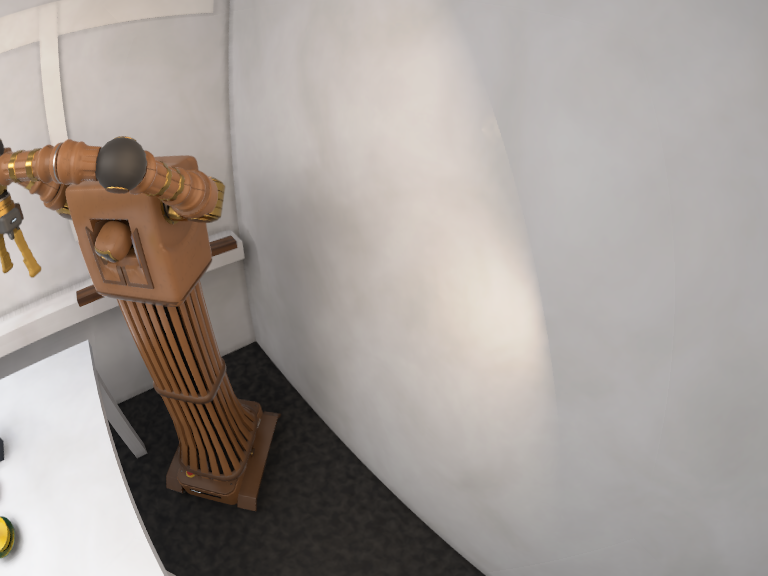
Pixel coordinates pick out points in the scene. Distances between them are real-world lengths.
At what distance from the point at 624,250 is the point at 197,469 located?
1.701 m

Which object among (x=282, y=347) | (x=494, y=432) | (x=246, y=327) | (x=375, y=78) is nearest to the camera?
(x=375, y=78)

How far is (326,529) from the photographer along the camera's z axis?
140.7 cm

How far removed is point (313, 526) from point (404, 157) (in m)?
1.542

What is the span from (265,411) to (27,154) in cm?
167.4

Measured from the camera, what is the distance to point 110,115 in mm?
1132

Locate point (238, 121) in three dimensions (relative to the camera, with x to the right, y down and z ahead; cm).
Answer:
(-65.8, -75.2, 147.0)

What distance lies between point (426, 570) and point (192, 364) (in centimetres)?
128.1

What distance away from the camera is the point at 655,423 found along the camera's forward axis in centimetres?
55.9

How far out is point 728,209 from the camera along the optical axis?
1.216ft

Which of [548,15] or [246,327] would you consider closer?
[548,15]

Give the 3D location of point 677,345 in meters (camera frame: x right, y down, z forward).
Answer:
(0.509, 0.100, 0.496)

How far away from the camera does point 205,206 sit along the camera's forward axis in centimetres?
72.7

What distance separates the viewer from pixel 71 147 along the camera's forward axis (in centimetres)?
40.3

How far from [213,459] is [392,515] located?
2.764 ft

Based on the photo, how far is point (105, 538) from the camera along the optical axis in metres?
0.631

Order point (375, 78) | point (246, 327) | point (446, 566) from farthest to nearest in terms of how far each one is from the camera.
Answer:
point (246, 327)
point (446, 566)
point (375, 78)

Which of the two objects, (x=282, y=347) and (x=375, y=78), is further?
(x=282, y=347)

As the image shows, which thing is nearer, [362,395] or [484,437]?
[484,437]

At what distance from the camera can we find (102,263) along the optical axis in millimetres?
797

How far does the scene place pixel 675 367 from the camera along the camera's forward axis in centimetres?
50.7

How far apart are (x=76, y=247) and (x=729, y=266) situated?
6.975ft

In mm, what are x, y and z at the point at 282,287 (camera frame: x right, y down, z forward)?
(-468, -2, 1667)
